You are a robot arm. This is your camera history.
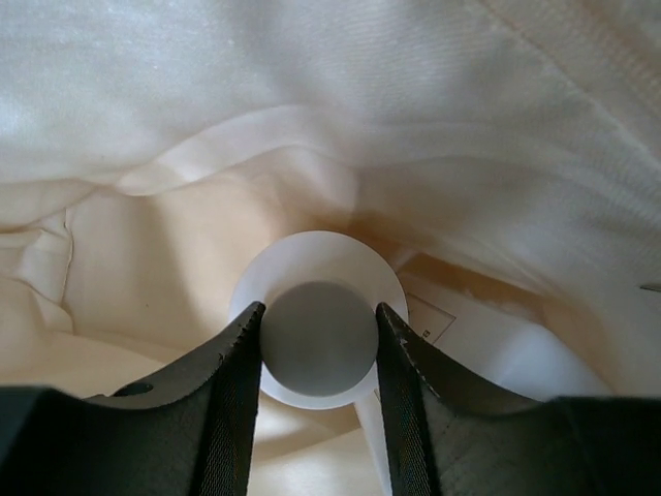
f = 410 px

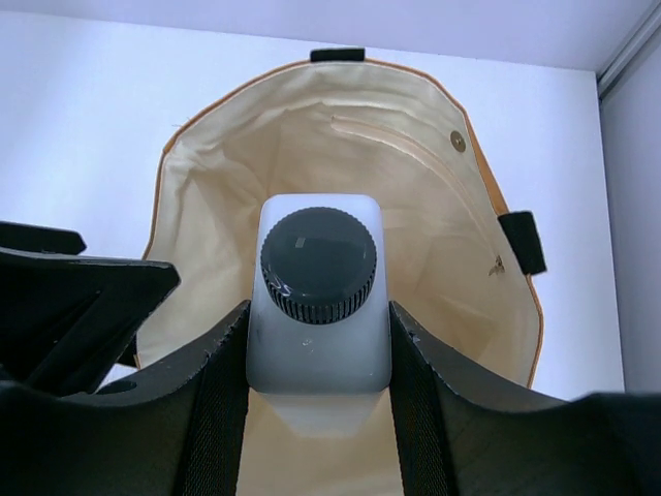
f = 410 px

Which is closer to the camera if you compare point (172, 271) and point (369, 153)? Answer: point (172, 271)
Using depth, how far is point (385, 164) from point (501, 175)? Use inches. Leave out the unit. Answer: 12.0
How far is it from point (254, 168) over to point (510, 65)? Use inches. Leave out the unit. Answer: 19.7
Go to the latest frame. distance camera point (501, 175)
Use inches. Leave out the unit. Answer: 21.9
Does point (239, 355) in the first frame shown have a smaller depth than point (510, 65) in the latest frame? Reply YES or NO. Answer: YES
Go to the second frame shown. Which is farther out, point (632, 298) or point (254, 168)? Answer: point (632, 298)
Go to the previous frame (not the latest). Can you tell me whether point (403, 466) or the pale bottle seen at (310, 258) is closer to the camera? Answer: point (403, 466)
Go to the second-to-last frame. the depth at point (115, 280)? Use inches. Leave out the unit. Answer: 9.6
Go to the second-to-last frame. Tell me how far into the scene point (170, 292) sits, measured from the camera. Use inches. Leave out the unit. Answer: 9.7
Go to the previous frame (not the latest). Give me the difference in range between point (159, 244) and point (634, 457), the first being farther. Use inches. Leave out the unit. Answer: 8.4
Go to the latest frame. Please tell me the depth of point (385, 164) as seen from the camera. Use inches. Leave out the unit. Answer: 12.7
